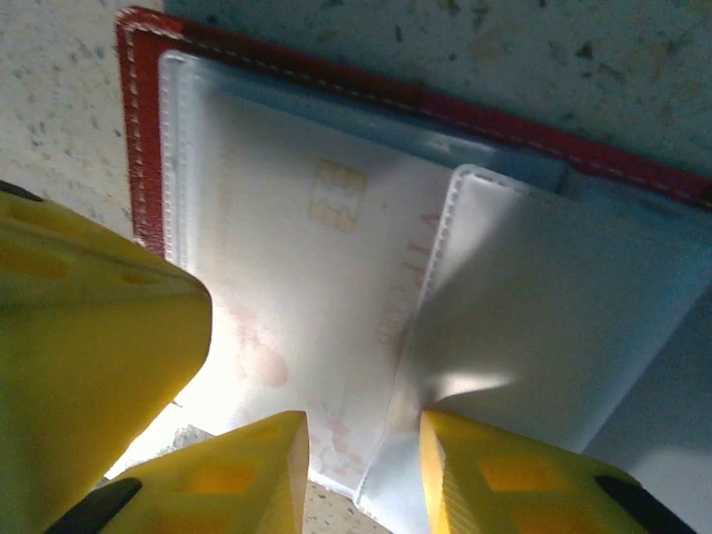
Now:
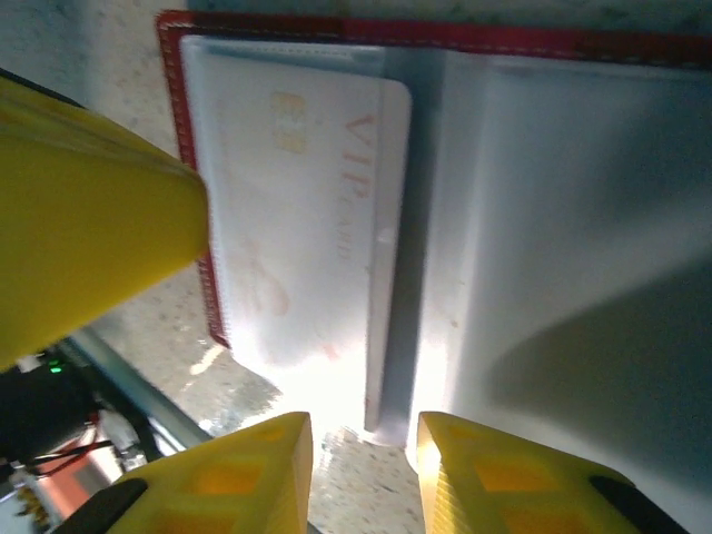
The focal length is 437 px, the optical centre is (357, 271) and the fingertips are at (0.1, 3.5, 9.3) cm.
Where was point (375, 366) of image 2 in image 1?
[392, 443]
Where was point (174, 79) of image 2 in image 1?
[134, 95]
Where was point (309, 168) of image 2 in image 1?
[356, 249]
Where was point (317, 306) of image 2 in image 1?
[329, 383]
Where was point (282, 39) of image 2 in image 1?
[331, 94]
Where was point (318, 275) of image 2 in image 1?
[342, 356]
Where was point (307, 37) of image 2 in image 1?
[368, 99]
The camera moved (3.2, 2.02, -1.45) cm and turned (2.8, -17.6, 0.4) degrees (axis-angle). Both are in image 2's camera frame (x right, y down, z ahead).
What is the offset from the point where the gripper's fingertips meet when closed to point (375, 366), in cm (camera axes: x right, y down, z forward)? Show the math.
Same point in image 1: (392, 443)
Lens distortion: small
Corrected for the turn = (392, 443) rotated by (-2.8, 17.6, -0.4) degrees = (539, 482)
Shift in x = 539 - 375 = 164 px
Pixels from centre = 539 - 357 = 182 px
Depth = (focal length * move right - pixels from centre * move ahead) / shift = (437 * 3.2 - 182 * (-1.45)) / 164 = (1398.4 - (-263.9)) / 164 = 1662.3 / 164 = 10.1 cm
Right of the camera = (x - centre x) * depth / focal length = (375 - 357) * 10.1 / 437 = 0.4 cm
Down from the camera = (y - centre y) * depth / focal length = (366 - 271) * 10.1 / 437 = 2.2 cm
From the fingertips = (right, down, depth) - fingertips = (0.4, 2.2, 10.1) - (0.1, 3.5, 9.3) = (0.3, -1.3, 0.8) cm
Would the fingertips close on that exact spot? maybe
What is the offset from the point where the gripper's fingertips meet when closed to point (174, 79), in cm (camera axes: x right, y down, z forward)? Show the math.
Same point in image 1: (134, 95)
Lens distortion: small
Corrected for the turn = (134, 95) rotated by (-2.8, 17.6, -0.4) degrees = (286, 136)
Shift in x = 286 - 174 = 112 px
Pixels from centre = 286 - 357 = -71 px
Depth = (focal length * move right - pixels from centre * move ahead) / shift = (437 * 3.2 - (-71) * (-1.45)) / 112 = (1398.4 - 102.95) / 112 = 1295.45 / 112 = 11.6 cm
Right of the camera = (x - centre x) * depth / focal length = (174 - 357) * 11.6 / 437 = -4.9 cm
Down from the camera = (y - centre y) * depth / focal length = (79 - 271) * 11.6 / 437 = -5.1 cm
From the fingertips = (right, down, depth) - fingertips = (-4.9, -5.1, 11.6) - (0.1, 3.5, 9.3) = (-5.0, -8.6, 2.3) cm
Would the fingertips close on that exact spot? no
